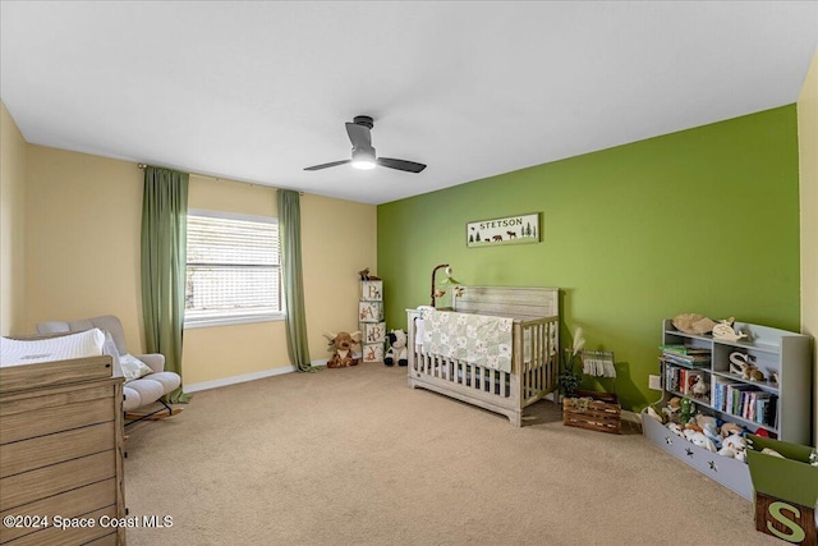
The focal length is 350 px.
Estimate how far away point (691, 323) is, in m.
2.611
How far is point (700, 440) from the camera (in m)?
2.297
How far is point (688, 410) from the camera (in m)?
2.578
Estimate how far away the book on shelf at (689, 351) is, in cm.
262.9
